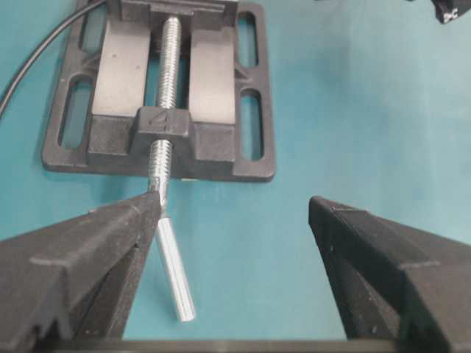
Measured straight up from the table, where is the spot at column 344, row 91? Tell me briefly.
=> Its height is 0.0cm.
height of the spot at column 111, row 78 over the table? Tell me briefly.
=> It's 2.4cm up.
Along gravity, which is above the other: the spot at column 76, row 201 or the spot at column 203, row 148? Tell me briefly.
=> The spot at column 203, row 148 is higher.
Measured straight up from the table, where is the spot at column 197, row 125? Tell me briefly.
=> It's 2.4cm up.
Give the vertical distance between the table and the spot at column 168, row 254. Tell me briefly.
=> It's 3.0cm up.
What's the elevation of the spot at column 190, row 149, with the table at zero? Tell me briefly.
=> Its height is 3.2cm.
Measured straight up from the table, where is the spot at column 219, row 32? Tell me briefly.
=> It's 2.4cm up.
